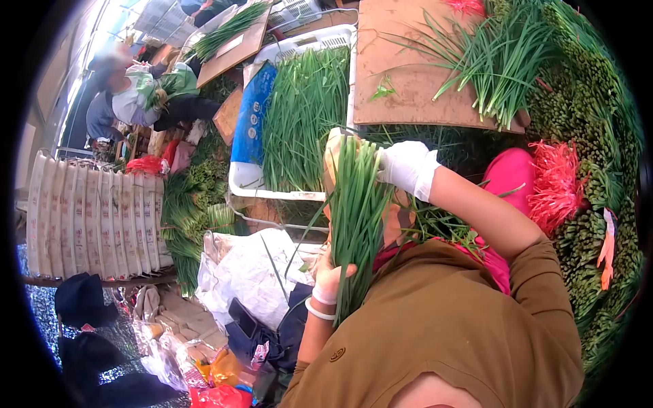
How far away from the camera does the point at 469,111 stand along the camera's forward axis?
396mm

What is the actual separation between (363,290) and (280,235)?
347mm

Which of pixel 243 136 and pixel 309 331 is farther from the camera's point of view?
pixel 243 136

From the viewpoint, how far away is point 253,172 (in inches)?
31.02

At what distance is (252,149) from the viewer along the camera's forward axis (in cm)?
78.6

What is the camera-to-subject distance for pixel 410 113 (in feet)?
1.483

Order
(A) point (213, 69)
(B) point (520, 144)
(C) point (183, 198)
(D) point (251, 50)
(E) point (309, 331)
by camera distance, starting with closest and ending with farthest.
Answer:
(E) point (309, 331), (B) point (520, 144), (D) point (251, 50), (A) point (213, 69), (C) point (183, 198)

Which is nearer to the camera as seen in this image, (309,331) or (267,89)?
(309,331)

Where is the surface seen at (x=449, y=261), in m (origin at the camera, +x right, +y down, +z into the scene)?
(0.211, 0.104, 0.330)

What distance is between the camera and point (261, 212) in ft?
3.513

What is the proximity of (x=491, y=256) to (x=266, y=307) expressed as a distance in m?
0.629

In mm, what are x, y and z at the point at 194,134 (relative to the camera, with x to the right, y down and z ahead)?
(-983, -495, 1177)

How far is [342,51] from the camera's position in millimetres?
681

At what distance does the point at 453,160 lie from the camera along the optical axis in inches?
23.93

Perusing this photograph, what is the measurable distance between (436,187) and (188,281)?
4.522 feet

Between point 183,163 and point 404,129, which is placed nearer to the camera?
point 404,129

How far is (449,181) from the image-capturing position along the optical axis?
0.267 meters

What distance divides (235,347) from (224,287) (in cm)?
24.4

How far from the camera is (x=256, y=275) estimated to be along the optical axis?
60.0 cm

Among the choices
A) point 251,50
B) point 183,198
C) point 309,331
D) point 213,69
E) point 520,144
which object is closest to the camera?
point 309,331

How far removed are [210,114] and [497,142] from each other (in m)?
1.457

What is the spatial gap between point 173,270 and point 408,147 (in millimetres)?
1597

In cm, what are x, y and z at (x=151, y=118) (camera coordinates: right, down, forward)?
(-108.4, -51.1, 80.1)
